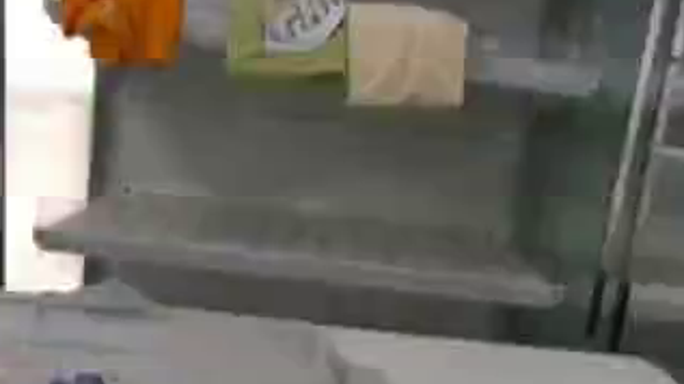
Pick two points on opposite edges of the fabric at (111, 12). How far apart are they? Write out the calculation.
Actual span ≈ 18.4 cm
Edges: (63, 10), (181, 16)
Apparent span = √((181 - 63)² + (16 - 10)²) = 118 px
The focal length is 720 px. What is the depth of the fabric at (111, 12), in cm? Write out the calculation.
Distance = focal length × actual span / apparent span = 720 × 18.4 / 118 = 112.3 cm
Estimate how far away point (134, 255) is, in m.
1.194
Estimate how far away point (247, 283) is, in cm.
158.4
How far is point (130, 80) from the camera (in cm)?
149.2
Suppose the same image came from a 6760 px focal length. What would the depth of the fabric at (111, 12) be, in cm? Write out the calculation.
Distance = focal length × actual span / apparent span = 6760 × 18.4 / 118 = 1054.1 cm
